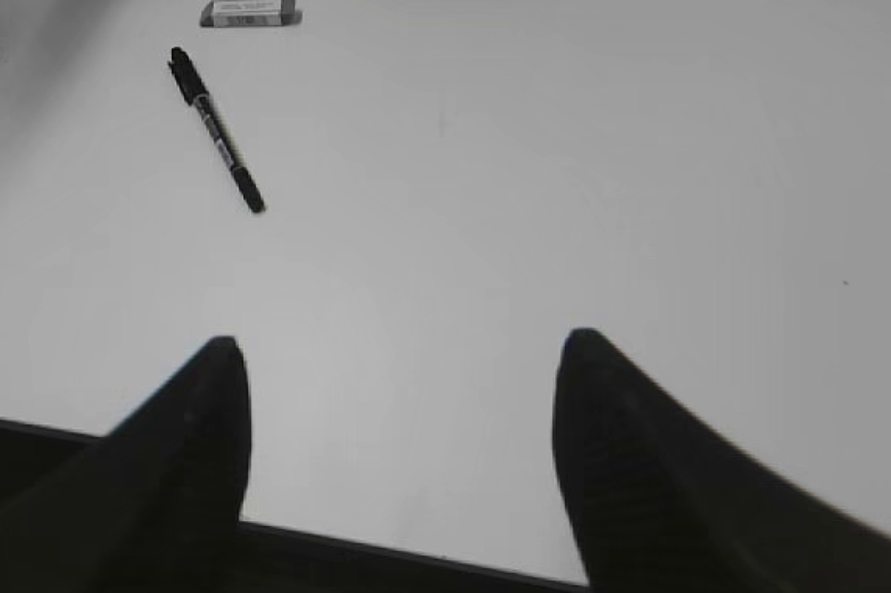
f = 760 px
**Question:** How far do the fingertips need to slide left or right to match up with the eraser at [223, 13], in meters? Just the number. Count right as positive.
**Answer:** -0.108

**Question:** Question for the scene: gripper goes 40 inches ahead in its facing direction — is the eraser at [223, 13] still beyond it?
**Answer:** nope

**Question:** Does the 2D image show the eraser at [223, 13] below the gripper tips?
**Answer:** nope

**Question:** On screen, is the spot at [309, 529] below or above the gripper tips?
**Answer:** below

